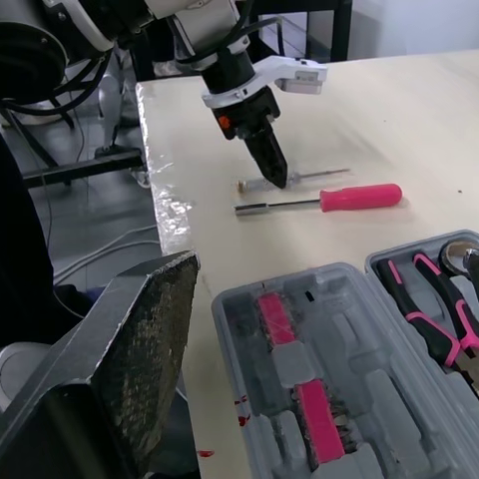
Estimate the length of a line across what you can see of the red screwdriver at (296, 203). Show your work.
True size ≈ 16.7 cm
Opposite edges: (234, 210), (401, 193)
Size in the image = √((401 - 234)² + (210 - 193)²) = 168 px
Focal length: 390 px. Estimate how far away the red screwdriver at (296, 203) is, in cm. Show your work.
Depth = focal length × true size / size in the image = 390 × 16.7 / 168 = 38.8 cm
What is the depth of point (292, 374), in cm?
24.9
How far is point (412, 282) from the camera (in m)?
0.311
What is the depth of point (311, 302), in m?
0.304
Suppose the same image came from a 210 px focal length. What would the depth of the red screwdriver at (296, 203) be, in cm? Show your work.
Depth = focal length × true size / size in the image = 210 × 16.7 / 168 = 20.9 cm
